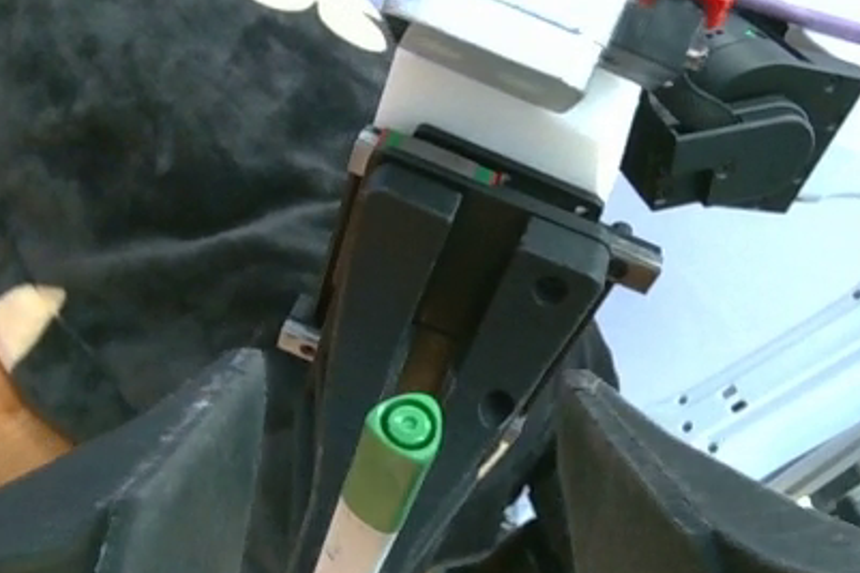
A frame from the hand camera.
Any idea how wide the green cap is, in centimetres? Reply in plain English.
1.2cm wide.

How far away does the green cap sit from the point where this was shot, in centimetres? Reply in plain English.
Close to 13.1cm.

